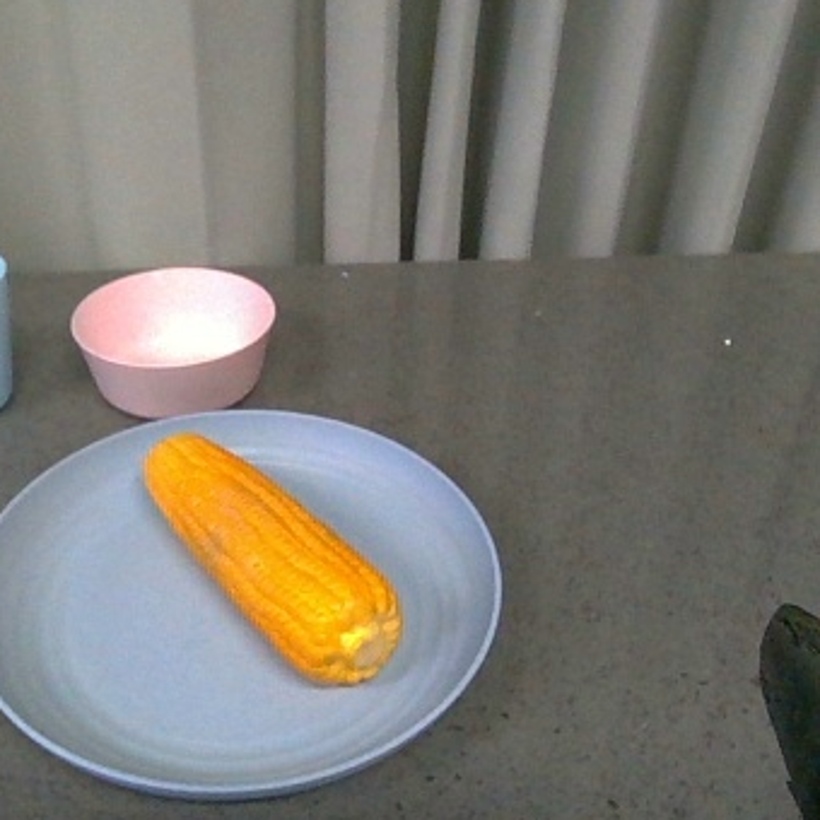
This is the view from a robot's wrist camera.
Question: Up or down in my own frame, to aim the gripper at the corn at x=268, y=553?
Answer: down

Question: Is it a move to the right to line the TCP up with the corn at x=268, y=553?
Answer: no

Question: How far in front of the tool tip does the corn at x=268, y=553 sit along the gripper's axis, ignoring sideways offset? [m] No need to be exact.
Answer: 0.23

